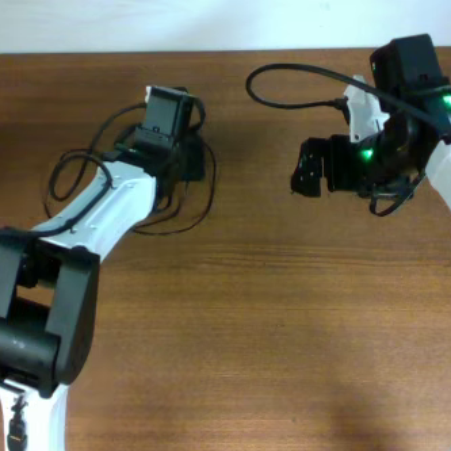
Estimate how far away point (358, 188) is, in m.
0.699
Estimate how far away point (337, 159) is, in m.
0.696
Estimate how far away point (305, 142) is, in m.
0.711
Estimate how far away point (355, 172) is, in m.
0.695
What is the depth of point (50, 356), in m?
0.526
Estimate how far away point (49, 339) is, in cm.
52.8
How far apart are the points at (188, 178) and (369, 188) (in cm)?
27.6
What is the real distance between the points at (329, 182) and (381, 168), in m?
0.062
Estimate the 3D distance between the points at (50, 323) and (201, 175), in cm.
41.1
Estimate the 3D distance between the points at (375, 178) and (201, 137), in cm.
27.9
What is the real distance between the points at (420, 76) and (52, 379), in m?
0.446
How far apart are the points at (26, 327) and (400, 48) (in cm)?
43.8
